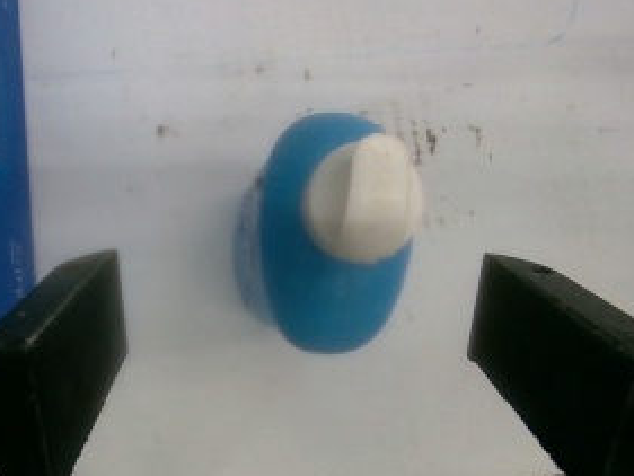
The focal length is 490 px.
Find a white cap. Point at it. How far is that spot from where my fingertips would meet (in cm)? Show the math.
Where the fingertips would meet: pixel (292, 296), depth ≈ 11.4 cm
White cap: pixel (364, 190), depth ≈ 12.5 cm
Forward = object depth - fingertip depth = 12.5 - 11.4 = 1.1 cm
Right of the fingertips ≈ 1.9 cm
Down from the fingertips ≈ -2.6 cm
Total distance = √(forward² + right² + down²) = √(1.1² + 1.9² + (-2.6)²) = 3.4 cm
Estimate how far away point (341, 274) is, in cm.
14.9
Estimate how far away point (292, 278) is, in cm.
15.7
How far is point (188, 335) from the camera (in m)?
0.32
